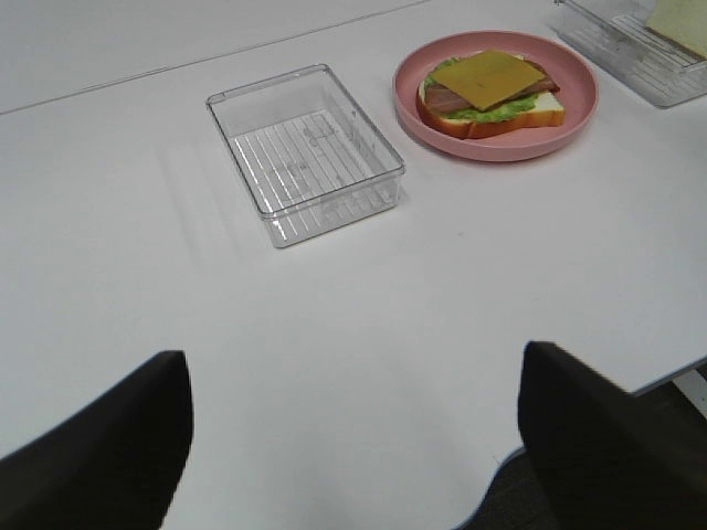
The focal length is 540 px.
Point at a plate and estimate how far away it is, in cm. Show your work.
Location: (524, 144)
Edges: (393, 96), (597, 96)
Size in pixels = 597 - 393 = 204 px
Physical size: about 20.4 cm
Depth = focal length * physical size / size in pixels = 540 * 20.4 / 204 = 54.0 cm
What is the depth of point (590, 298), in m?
0.426
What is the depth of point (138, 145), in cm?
58.0
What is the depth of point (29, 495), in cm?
6.7
